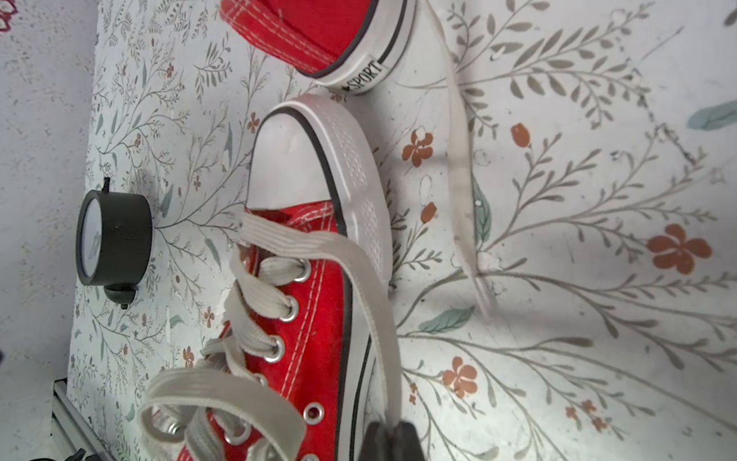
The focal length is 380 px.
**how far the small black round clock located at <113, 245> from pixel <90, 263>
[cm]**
I'd say 4.7 centimeters.

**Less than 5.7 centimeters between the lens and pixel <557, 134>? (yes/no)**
no

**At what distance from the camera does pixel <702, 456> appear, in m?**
Roughly 0.102 meters from the viewpoint.

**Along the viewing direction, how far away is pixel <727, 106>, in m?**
I'd say 0.103 meters.

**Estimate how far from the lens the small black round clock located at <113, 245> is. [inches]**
It's roughly 14.0 inches from the lens.

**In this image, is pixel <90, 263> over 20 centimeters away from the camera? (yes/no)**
yes

